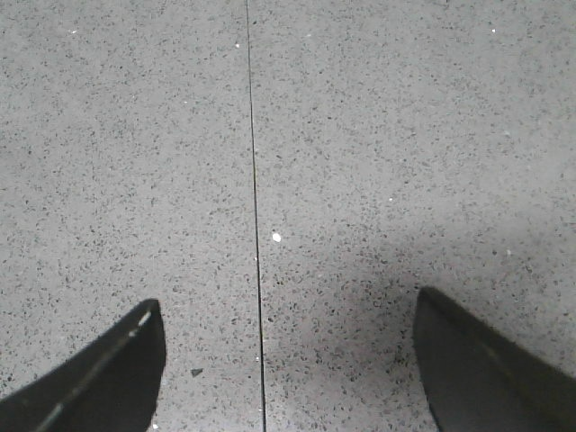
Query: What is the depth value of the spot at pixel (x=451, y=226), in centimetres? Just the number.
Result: 29.9
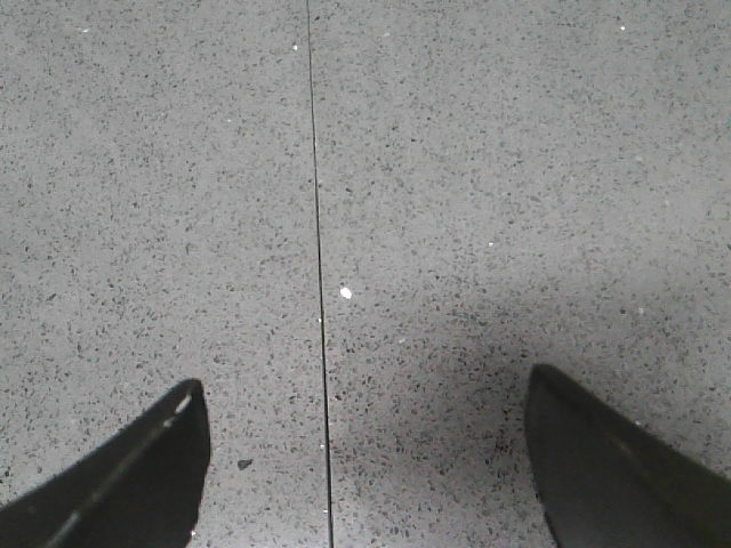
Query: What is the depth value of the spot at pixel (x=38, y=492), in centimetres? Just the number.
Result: 7.5
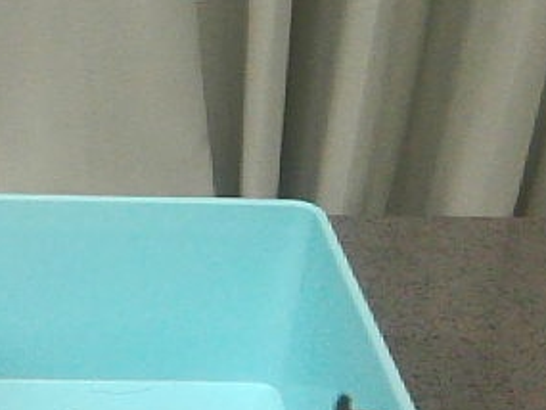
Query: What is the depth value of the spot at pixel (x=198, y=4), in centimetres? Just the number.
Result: 60.9
